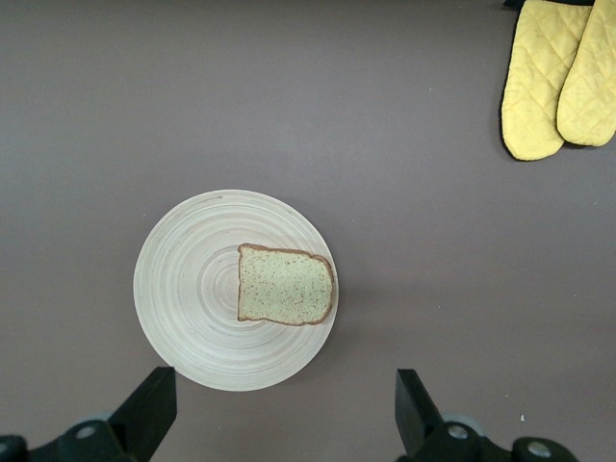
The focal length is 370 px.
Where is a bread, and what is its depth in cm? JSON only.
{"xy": [285, 283], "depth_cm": 53.5}
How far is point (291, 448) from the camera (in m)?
0.60
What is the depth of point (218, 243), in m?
0.56
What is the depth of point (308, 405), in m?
0.59
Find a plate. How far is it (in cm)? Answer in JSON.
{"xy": [187, 279], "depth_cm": 56.6}
